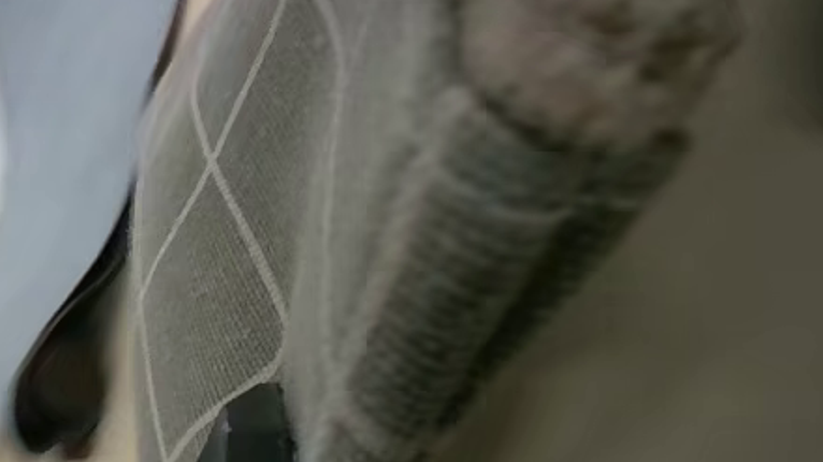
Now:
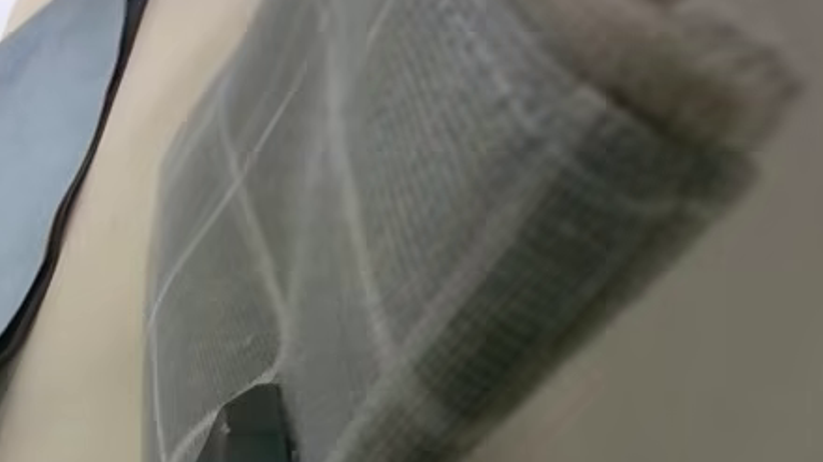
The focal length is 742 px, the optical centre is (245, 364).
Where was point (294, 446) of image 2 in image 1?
on the gripper
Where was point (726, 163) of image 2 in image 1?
on the gripper
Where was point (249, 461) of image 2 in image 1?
on the gripper
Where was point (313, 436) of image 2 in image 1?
moved
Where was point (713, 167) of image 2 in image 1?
on the gripper
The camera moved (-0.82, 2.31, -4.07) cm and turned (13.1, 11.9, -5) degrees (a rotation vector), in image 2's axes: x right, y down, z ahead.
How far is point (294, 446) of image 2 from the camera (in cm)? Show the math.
In image 1: it moves with the camera, so can't triangulate
Estimated depth ≈ 7.0 cm
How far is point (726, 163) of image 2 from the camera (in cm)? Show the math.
In image 1: it moves with the camera, so can't triangulate
Estimated depth ≈ 6.5 cm
